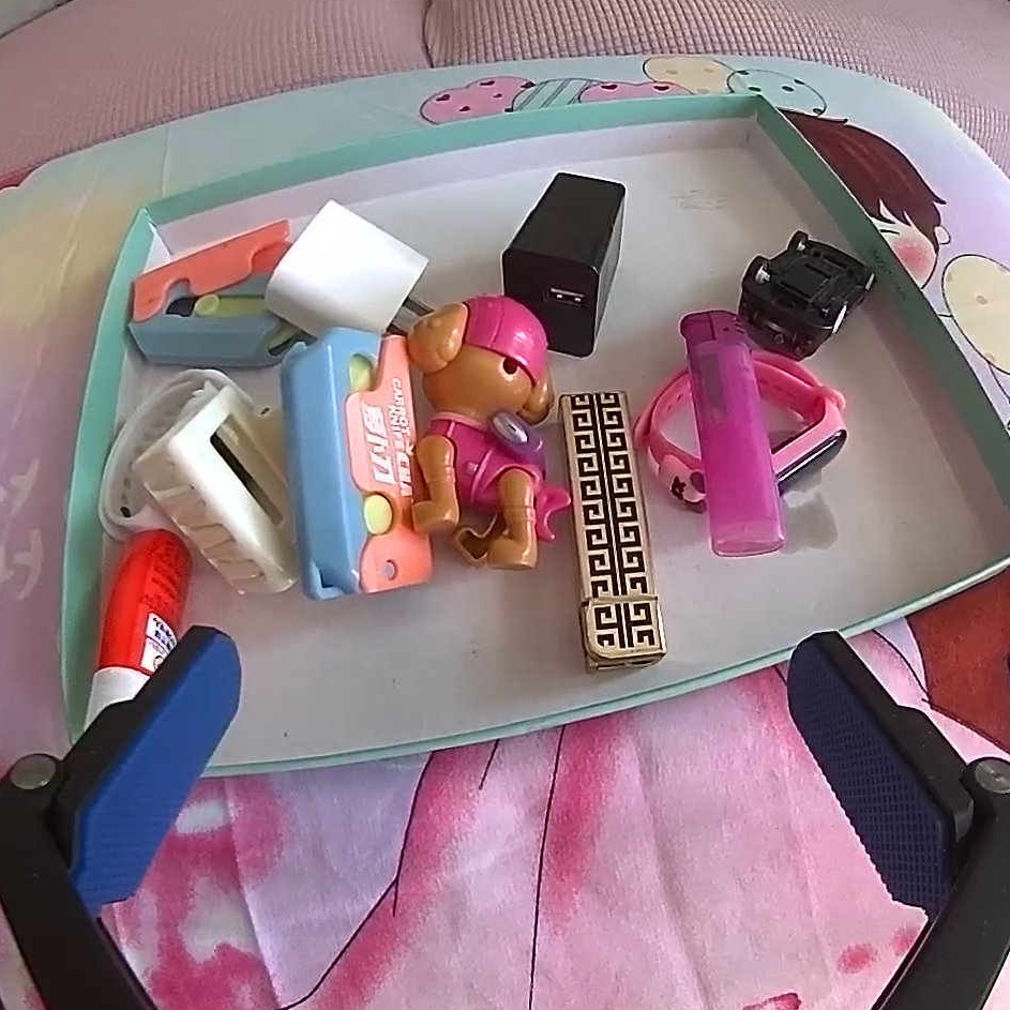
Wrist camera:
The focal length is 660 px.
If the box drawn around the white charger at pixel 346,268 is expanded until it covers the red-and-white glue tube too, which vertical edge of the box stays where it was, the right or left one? right
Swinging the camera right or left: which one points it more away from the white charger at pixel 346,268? right
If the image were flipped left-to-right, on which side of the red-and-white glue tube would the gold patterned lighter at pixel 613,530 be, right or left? left
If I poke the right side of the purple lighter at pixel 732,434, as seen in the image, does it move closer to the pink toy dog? yes
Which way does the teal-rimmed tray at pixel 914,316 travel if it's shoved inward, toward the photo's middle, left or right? left
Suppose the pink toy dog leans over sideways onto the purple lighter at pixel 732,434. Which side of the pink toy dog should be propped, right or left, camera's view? right
